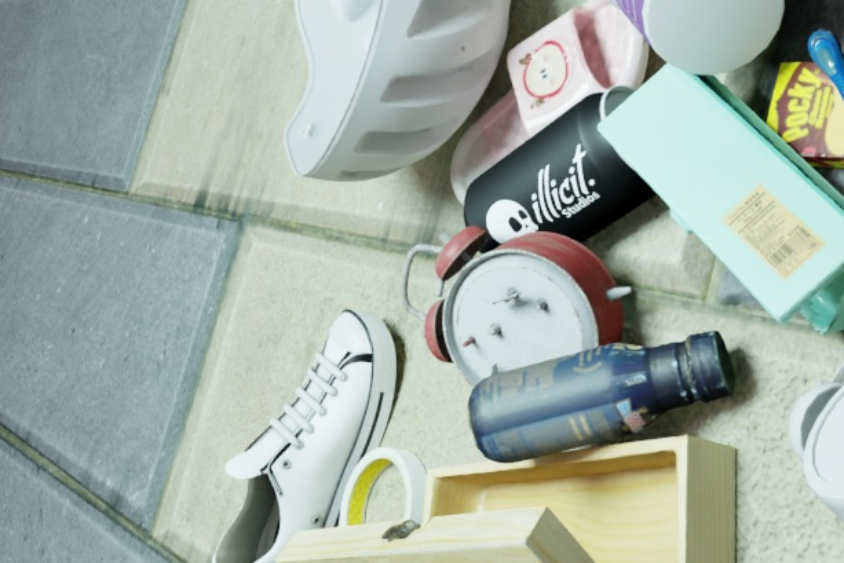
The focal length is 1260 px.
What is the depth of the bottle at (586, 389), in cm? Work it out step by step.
Edge pixels: (471, 430), (731, 360)
Real size ≈ 16.3 cm
Apparent size = √((731 - 471)² + (430 - 360)²) = 269 px
Depth = focal length · real size / apparent size = 1260 · 16.3 / 269 = 76.3 cm
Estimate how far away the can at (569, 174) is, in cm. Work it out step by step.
Edge pixels: (463, 209), (633, 91)
Real size ≈ 14.2 cm
Apparent size = √((633 - 463)² + (209 - 91)²) = 207 px
Depth = focal length · real size / apparent size = 1260 · 14.2 / 207 = 86.4 cm
